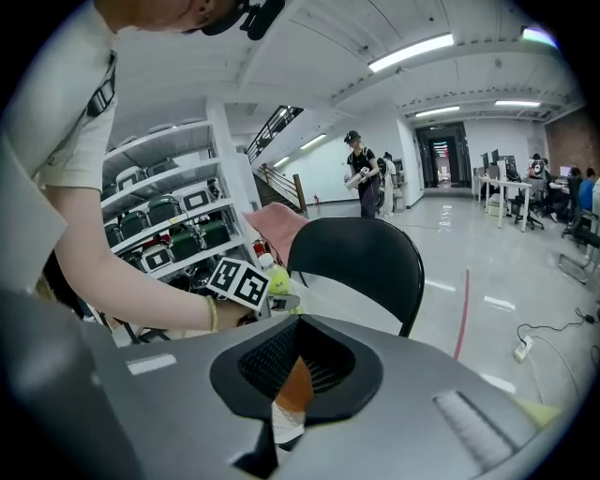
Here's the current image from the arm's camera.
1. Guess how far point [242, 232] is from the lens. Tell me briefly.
Point [242, 232] sits 66.7 inches from the camera.
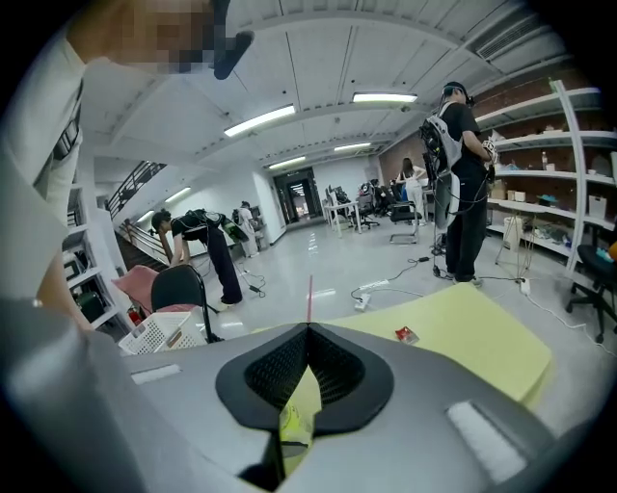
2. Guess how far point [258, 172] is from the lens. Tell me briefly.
Point [258, 172] sits 165.7 inches from the camera.
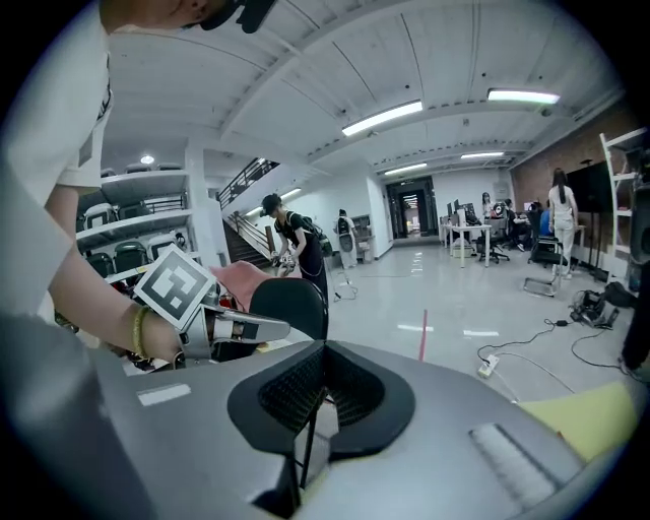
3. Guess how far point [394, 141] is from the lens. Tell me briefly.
Point [394, 141] sits 110.9 inches from the camera.
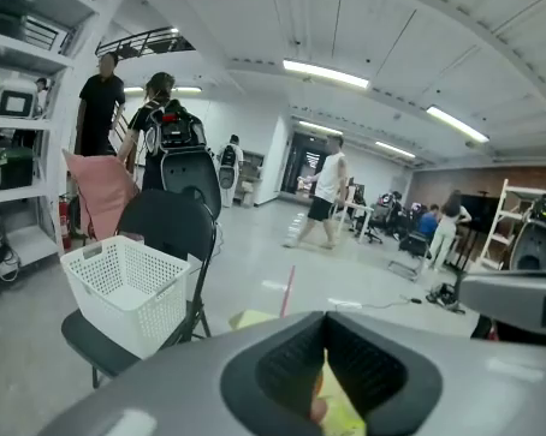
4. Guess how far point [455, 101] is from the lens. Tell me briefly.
Point [455, 101] sits 61.9 inches from the camera.
